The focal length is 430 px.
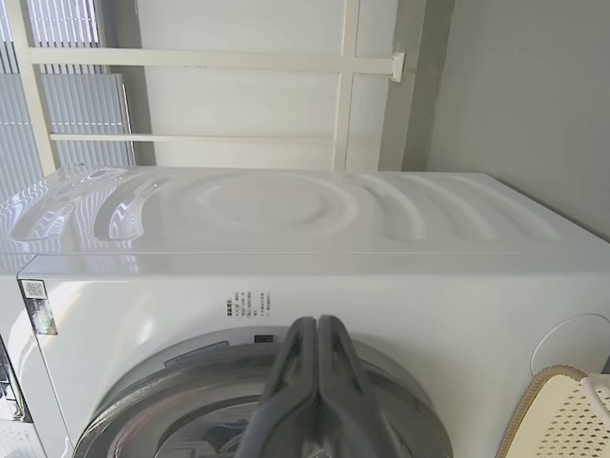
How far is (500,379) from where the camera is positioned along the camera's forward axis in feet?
1.57

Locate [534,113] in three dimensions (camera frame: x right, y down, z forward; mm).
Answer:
(362, -181, 670)

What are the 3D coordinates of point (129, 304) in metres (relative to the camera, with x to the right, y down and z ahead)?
(-0.172, 0.075, 0.408)

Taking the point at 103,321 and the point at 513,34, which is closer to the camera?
the point at 103,321

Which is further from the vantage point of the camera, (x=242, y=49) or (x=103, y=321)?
(x=242, y=49)

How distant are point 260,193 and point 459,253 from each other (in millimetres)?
289

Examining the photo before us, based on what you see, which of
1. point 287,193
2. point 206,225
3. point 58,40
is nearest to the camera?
point 206,225

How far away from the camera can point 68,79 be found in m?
1.02

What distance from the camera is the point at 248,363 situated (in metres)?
0.39

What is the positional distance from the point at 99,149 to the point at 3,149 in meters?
0.24

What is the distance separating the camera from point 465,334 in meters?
0.45

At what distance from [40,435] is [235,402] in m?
0.25

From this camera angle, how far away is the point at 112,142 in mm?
1078

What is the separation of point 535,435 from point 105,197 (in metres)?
0.64

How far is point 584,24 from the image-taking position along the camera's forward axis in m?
0.57

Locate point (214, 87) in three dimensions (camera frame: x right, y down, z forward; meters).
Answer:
(-0.223, -0.347, 1.063)

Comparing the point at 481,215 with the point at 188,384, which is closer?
the point at 188,384

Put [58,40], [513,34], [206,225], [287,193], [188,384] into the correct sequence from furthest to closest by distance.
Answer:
1. [58,40]
2. [513,34]
3. [287,193]
4. [206,225]
5. [188,384]

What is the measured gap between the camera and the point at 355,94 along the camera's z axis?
1097 mm

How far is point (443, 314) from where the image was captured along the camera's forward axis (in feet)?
1.43

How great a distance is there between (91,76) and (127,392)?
0.88 m

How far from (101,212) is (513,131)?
2.154 ft

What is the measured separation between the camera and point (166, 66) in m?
1.04
